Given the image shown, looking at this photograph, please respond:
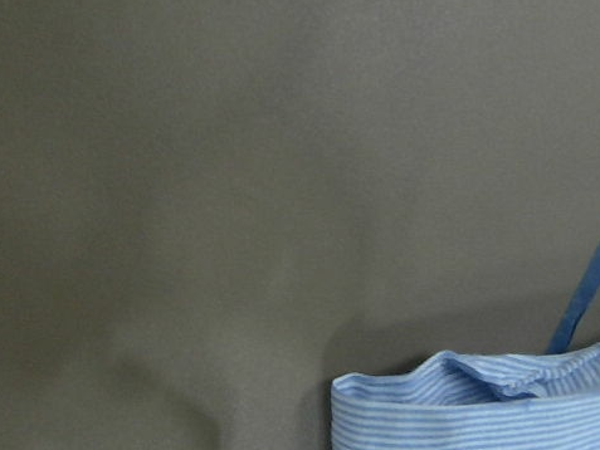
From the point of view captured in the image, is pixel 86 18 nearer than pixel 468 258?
Yes

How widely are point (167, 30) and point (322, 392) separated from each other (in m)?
0.11

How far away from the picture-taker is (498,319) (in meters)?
0.20

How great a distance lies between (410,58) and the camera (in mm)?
171

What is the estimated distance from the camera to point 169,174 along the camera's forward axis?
0.499ft

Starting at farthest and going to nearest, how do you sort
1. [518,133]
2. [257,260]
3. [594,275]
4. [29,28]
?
[594,275], [518,133], [257,260], [29,28]

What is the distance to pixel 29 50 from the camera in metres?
0.14

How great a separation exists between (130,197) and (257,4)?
6.0 cm

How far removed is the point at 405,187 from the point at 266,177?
0.04 meters

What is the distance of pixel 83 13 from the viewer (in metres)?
0.14

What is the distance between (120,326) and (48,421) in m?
0.03

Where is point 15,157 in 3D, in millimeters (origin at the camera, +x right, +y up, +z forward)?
(-66, 16, 140)

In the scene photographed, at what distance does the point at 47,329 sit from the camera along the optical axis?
14.9cm

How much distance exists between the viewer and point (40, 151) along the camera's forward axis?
0.464 ft

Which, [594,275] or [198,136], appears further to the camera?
[594,275]

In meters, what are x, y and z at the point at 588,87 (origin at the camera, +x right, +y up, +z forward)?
(0.100, 0.048, 0.197)

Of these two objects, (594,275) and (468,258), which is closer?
(468,258)

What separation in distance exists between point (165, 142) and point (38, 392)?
7.0 cm

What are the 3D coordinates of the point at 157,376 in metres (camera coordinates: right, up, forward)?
(-0.038, -0.041, 0.161)

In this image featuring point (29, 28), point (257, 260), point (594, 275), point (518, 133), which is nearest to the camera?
point (29, 28)

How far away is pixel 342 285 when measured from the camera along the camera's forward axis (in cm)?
17.5

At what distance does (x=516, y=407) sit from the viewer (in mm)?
188
